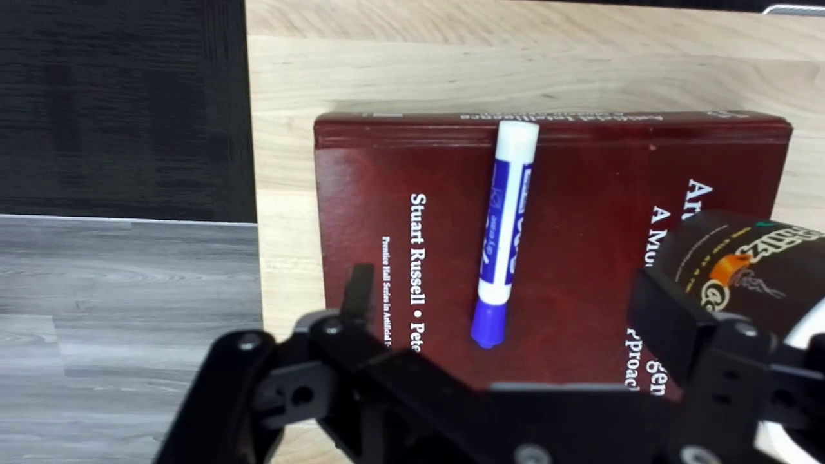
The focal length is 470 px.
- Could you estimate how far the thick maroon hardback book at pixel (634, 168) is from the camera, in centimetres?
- roughly 24.2 cm
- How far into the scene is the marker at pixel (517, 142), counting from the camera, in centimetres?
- roughly 22.0 cm
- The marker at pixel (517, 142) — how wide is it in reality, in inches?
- roughly 0.7 in
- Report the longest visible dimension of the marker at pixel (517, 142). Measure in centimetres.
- roughly 12.1 cm
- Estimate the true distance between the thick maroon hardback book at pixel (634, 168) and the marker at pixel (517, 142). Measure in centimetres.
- roughly 6.9 cm
